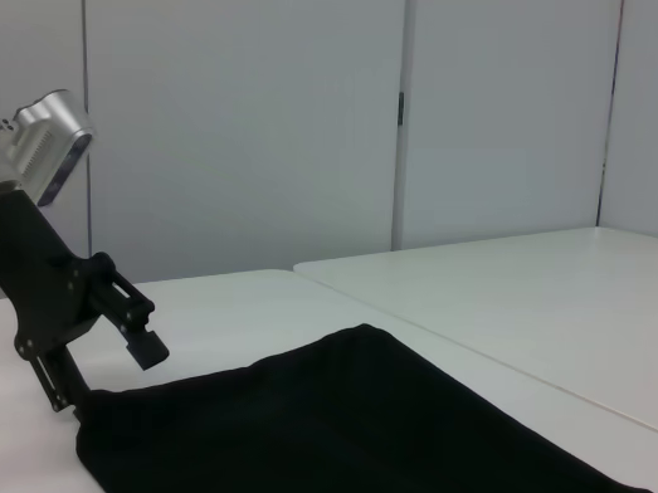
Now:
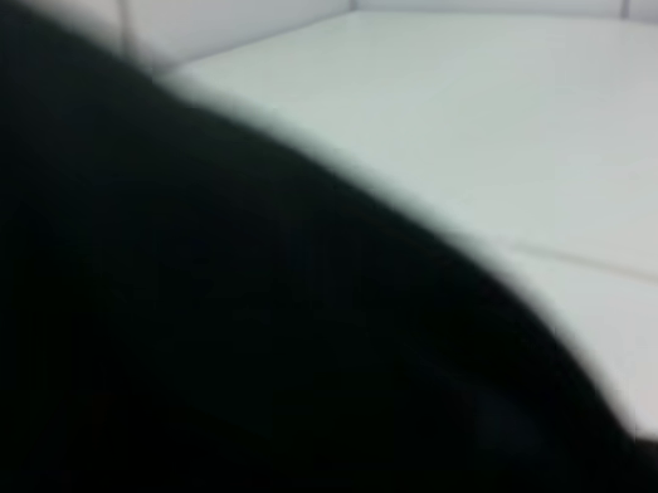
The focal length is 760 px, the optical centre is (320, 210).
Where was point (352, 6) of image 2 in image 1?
[597, 223]
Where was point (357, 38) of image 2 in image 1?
[602, 250]
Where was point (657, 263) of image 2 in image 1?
out of view
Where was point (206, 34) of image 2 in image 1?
[461, 223]
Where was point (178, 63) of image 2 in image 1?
[432, 243]
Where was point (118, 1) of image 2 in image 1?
[396, 185]
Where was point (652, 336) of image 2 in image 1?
out of view
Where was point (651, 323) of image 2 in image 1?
out of view
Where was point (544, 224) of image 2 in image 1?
out of view
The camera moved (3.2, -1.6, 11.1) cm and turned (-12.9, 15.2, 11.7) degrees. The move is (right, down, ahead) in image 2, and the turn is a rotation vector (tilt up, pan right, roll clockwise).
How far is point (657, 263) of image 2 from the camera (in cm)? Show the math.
Same point in image 1: out of view, so can't triangulate
Estimated depth ≈ 38.4 cm
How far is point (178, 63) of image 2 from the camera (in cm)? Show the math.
Same point in image 1: (432, 243)
Lens distortion: small
Corrected for the turn = (432, 243) rotated by (12.9, -15.2, -11.7) degrees = (216, 68)
Parallax in x = 216 − 178 = 38 px
Pixels from centre = 216 − 320 = -104 px
Depth = (focal length × move right − pixels from centre × move ahead) / parallax = (760 × 3.2 − (-104) × 11.1) / 38 = (2432 − (-1154.4)) / 38 = 3586.4 / 38 = 94.4 cm
